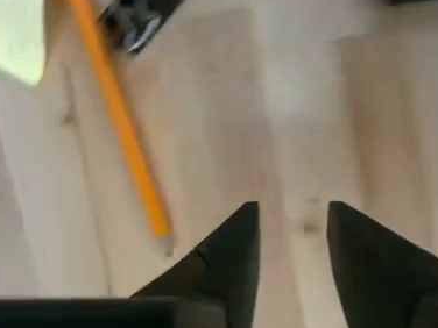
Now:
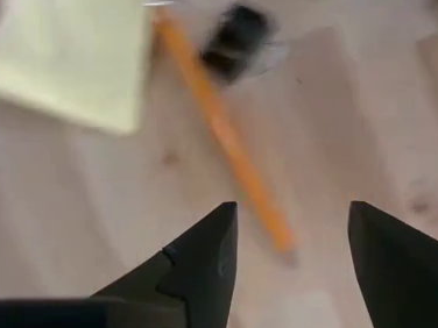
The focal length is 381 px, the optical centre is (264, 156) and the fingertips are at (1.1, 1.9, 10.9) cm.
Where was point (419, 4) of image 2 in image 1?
out of view
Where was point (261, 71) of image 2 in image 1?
[161, 42]
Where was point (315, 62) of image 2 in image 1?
[220, 42]
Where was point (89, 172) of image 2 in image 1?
out of view
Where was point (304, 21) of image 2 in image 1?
out of view
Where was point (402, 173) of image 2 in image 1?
[295, 188]
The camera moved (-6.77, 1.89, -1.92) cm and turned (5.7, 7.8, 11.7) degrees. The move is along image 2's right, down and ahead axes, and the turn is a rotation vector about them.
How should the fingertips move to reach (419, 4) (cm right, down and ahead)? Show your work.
Same point in image 1: out of view, so can't triangulate
Depth ≈ 16.5 cm
Right of the camera = (x - centre x) · depth / focal length = (419 - 264) · 16.5 / 381 = 6.7 cm
Down from the camera = (y - centre y) · depth / focal length = (4 - 156) · 16.5 / 381 = -6.6 cm
From the fingertips = (right, down, depth) - fingertips = (6.7, -6.6, 16.5) - (1.1, 1.9, 10.9) = (5.6, -8.5, 5.6) cm
Between the fingers? no
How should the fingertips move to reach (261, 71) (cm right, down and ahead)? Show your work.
Same point in image 1: (161, 42)
Lens distortion: small
Without the rotation = (161, 42) rotated by (-5.7, -7.8, -11.7) degrees = (88, 106)
Disparity in x = 88 - 261 = -173 px
Pixels from centre = 88 - 264 = -176 px
Depth = (focal length · move right - pixels from centre · move ahead) / disparity = (381 · (-6.77) - (-176) · (-1.92)) / (-173) = (-2579.37 - 337.92) / (-173) = -2917.29 / (-173) = 16.9 cm
Right of the camera = (x - centre x) · depth / focal length = (261 - 264) · 16.9 / 381 = -0.1 cm
Down from the camera = (y - centre y) · depth / focal length = (71 - 156) · 16.9 / 381 = -3.8 cm
From the fingertips = (right, down, depth) - fingertips = (-0.1, -3.8, 16.9) - (1.1, 1.9, 10.9) = (-1.2, -5.7, 6.0) cm
Between the fingers? no
